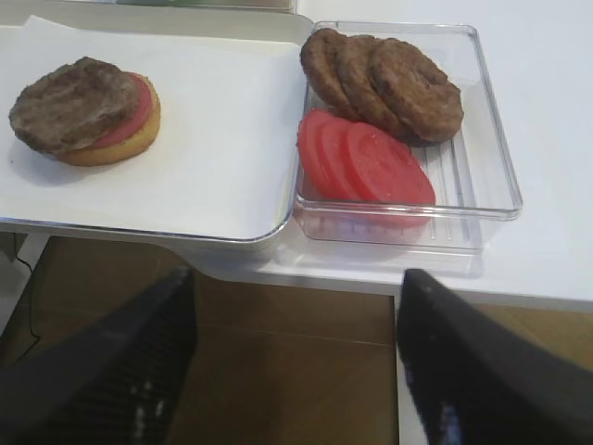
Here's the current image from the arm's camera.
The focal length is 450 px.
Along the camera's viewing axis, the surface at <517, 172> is 0.347 m out.
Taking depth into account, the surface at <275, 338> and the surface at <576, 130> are 0.853 m apart.
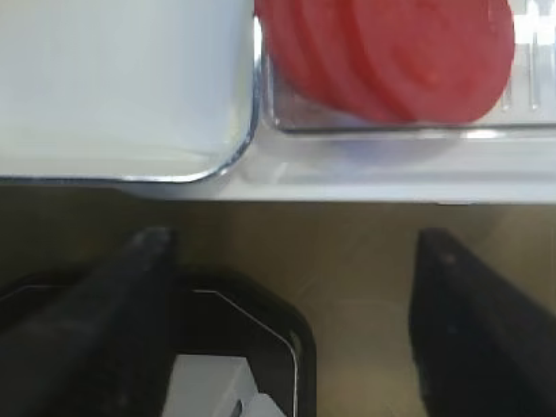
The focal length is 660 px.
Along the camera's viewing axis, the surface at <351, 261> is 1.051 m out.
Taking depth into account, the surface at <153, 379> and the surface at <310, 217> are 0.948 m apart.
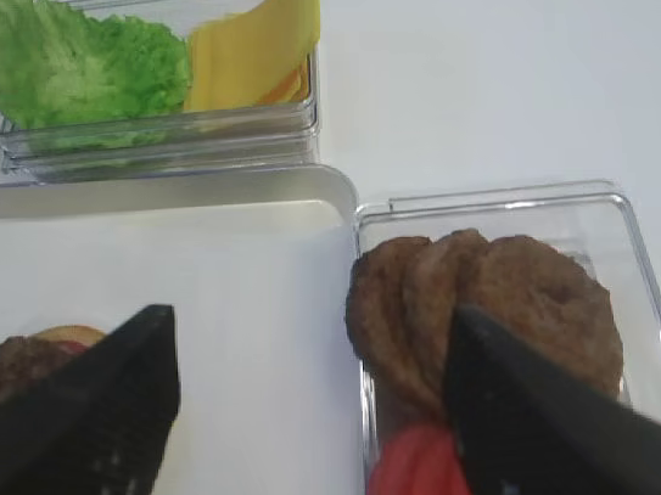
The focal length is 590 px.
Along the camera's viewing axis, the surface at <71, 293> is 0.354 m out.
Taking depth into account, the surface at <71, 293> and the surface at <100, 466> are 0.298 m apart.
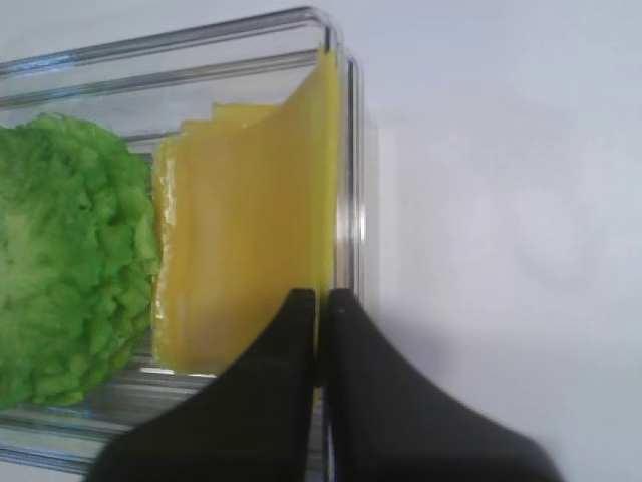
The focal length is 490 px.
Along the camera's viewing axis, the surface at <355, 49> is 0.208 m out.
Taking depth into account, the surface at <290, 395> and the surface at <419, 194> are 0.134 m apart.
